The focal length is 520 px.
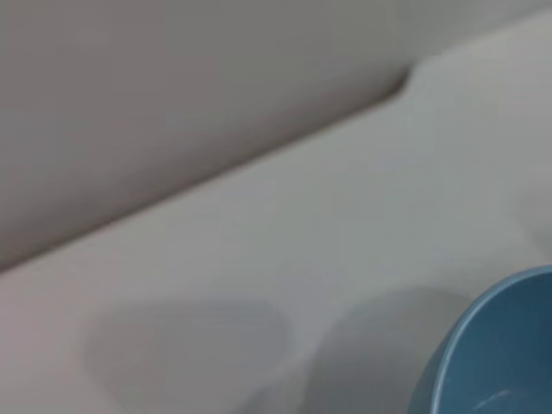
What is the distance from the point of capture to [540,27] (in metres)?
0.46

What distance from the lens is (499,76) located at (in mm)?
420

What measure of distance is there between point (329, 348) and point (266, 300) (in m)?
0.04

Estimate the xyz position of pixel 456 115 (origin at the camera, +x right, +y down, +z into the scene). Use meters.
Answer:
(0.138, -0.070, 0.391)

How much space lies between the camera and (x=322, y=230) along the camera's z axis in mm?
323

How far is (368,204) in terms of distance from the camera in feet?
1.10

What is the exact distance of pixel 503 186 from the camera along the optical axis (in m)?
0.35

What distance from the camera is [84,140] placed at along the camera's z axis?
282 mm

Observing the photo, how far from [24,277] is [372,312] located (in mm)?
192

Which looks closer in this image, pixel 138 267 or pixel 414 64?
pixel 138 267

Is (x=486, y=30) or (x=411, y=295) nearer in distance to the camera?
(x=411, y=295)

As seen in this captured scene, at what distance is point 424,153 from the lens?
0.37 metres

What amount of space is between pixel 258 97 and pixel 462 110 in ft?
0.53

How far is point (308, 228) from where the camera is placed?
1.058 feet

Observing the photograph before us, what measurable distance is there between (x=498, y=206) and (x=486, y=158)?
4.1 centimetres

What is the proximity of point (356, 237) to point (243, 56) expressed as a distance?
5.00 inches

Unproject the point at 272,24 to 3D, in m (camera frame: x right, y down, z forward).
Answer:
(0.002, -0.104, 0.298)

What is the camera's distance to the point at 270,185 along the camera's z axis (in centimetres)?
34.0

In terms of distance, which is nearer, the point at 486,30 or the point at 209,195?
the point at 209,195

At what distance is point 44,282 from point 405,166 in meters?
0.24

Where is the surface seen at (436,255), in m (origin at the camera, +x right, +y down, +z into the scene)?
(0.101, 0.028, 0.320)
